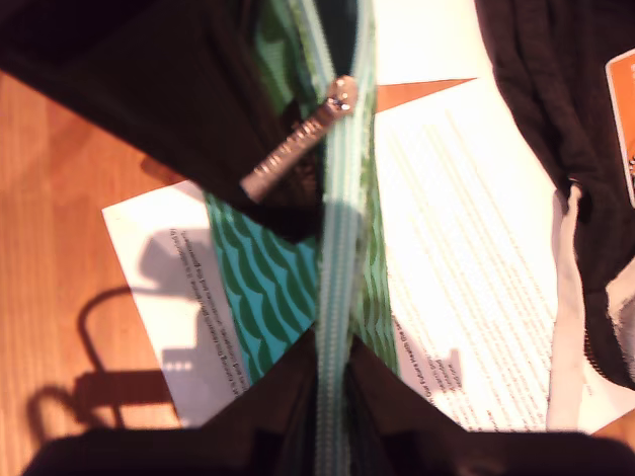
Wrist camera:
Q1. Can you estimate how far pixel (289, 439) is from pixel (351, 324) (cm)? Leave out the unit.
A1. 4.1

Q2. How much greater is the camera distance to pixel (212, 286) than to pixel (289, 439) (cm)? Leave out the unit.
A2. 15.8

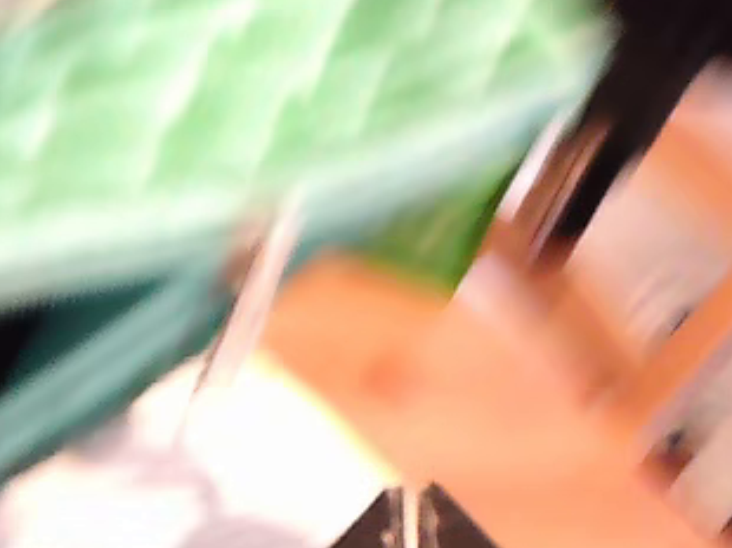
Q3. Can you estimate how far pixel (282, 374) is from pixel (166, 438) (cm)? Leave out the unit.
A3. 8.2

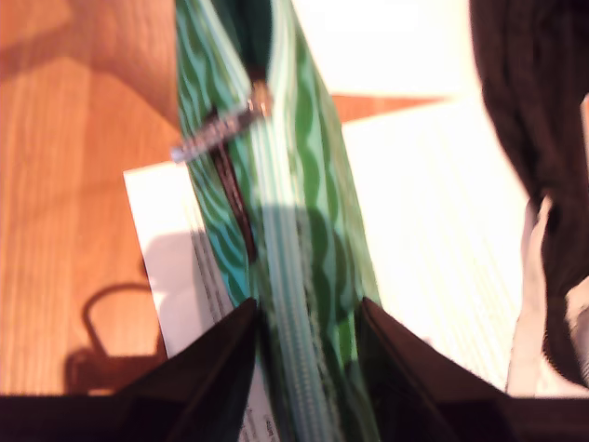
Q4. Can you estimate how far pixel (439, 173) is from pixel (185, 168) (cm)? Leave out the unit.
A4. 16.2

